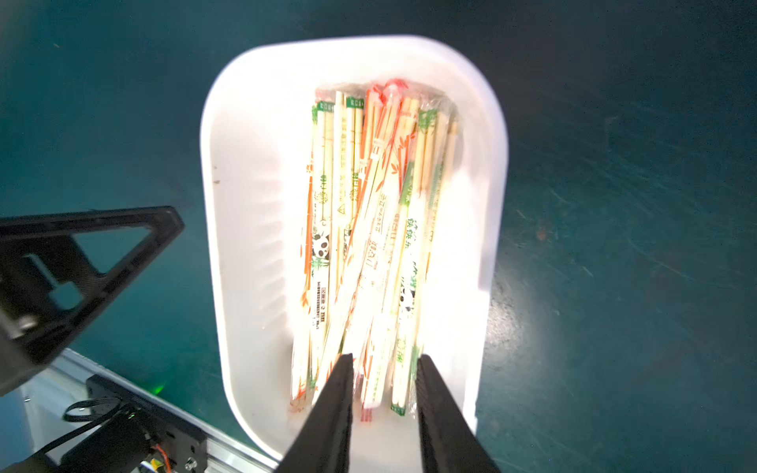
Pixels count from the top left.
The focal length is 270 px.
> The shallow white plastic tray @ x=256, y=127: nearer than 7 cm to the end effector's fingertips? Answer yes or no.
No
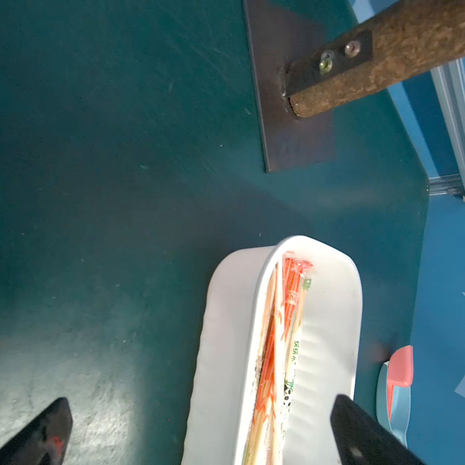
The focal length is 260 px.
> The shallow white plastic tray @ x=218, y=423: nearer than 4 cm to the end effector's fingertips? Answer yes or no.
No
